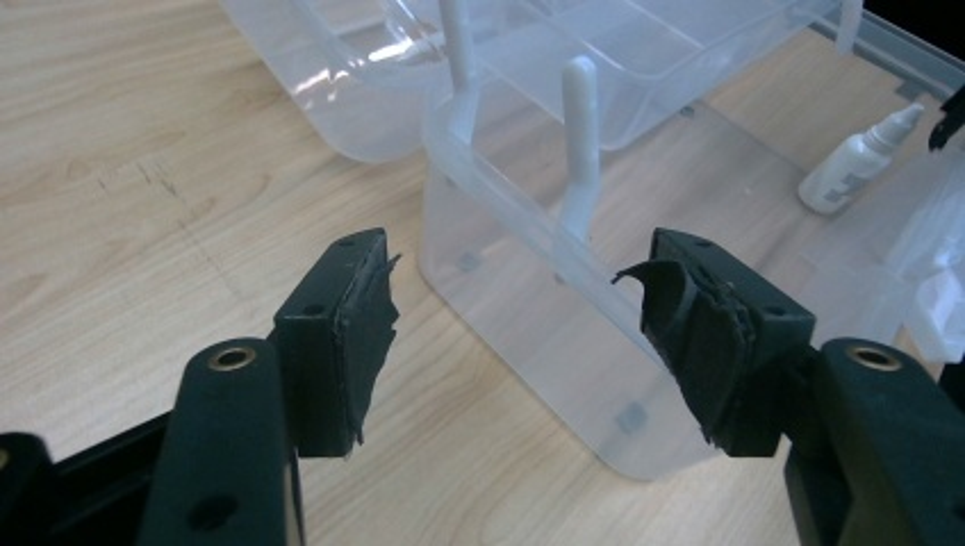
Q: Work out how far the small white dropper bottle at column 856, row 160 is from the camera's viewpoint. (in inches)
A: About 12.7 in.
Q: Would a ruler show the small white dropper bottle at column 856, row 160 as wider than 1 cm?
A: Yep
